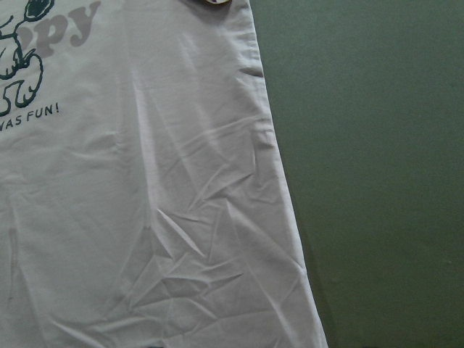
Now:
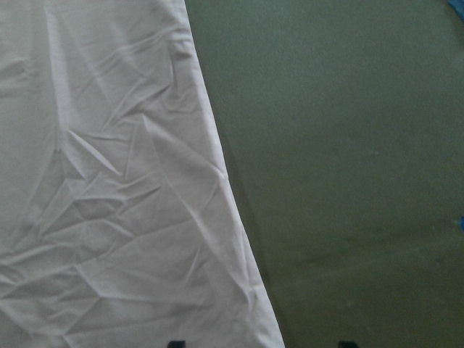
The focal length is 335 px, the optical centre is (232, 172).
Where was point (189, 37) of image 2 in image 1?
[271, 127]
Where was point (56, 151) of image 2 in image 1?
[145, 227]
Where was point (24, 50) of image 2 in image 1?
[114, 124]
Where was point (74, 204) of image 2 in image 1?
[162, 281]
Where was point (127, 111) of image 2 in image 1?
[212, 195]
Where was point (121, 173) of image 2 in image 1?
[205, 255]
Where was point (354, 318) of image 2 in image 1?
out of view
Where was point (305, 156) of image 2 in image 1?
[381, 259]
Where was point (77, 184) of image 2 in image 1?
[164, 262]
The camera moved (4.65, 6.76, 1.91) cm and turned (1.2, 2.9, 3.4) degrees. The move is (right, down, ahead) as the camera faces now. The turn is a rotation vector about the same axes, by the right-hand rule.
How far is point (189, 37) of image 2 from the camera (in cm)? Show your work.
Same point in image 1: (271, 127)
Lens distortion: small
With the camera's turn undone = (271, 127) rotated by (-1.2, -2.9, -3.4) degrees = (251, 133)
Parallax in y = 133 - 37 = 96 px
Pixels from centre = 133 - 172 = -39 px
Depth = (focal length * move down - pixels from centre * move ahead) / parallax = (335 * 6.76 - (-39) * 1.91) / 96 = (2264.6 - (-74.49)) / 96 = 2339.09 / 96 = 24.4 cm
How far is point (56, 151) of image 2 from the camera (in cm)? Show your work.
Same point in image 1: (145, 227)
Lens distortion: small
With the camera's turn undone = (145, 227) rotated by (-1.2, -2.9, -3.4) degrees = (130, 241)
Parallax in y = 241 - 151 = 90 px
Pixels from centre = 241 - 172 = 69 px
Depth = (focal length * move down - pixels from centre * move ahead) / parallax = (335 * 6.76 - 69 * 1.91) / 90 = (2264.6 - 131.79) / 90 = 2132.81 / 90 = 23.7 cm
